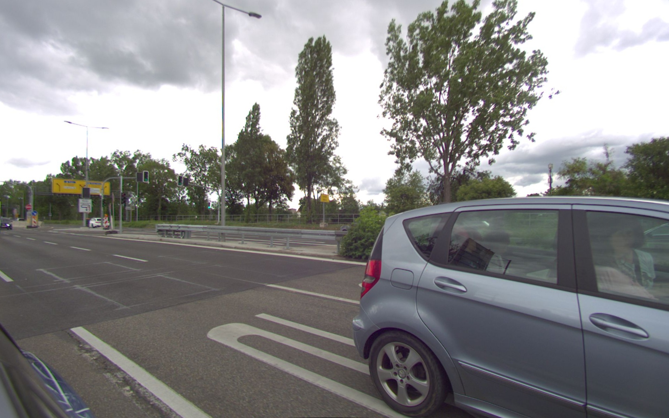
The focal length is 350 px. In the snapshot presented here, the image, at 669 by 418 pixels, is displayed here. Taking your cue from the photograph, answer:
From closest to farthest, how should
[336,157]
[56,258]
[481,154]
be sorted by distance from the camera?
[56,258]
[481,154]
[336,157]

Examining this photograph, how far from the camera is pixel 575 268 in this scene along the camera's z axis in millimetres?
2973

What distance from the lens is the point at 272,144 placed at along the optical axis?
54531 mm

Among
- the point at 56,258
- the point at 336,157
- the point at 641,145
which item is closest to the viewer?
the point at 56,258

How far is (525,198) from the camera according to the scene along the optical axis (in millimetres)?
2698

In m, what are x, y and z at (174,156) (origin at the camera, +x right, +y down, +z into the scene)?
(-28.22, -8.99, 63.36)

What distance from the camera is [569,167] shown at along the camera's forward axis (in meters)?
27.9

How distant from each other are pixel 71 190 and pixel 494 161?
2767 inches

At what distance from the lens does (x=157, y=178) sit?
74.1 meters

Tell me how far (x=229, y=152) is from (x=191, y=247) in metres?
38.6

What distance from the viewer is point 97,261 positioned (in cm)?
1165

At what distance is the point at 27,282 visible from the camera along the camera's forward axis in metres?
8.02

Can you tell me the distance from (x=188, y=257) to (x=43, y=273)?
405cm

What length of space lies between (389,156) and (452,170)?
33.8 ft

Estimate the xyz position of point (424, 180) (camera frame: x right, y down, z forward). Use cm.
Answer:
(1168, -321, 4280)

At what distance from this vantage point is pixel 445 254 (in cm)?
389

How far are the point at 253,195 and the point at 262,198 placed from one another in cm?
451

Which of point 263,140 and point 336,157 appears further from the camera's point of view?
point 263,140

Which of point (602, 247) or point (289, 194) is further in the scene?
point (289, 194)

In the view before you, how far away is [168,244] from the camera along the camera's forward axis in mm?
18505

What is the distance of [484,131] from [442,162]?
15.8 ft

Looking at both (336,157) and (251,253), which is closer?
(251,253)

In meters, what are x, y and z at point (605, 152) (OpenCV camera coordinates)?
(20.87, -4.04, 26.25)
